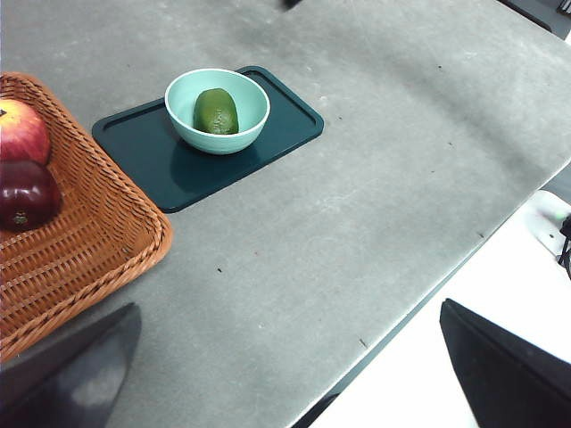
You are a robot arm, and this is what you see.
To reach the red-orange apple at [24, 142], the wicker basket at [110, 234] would have to move horizontally in the image, toward the left.
direction to move the teal bowl at [183, 91] to reach the red-orange apple, left or right: left
The answer for where the wicker basket at [110, 234] is vertically in the image relative to the teal bowl at [183, 91] is down.
Along the image's vertical axis, the wicker basket at [110, 234] is displaced from the red-orange apple in this direction: down.
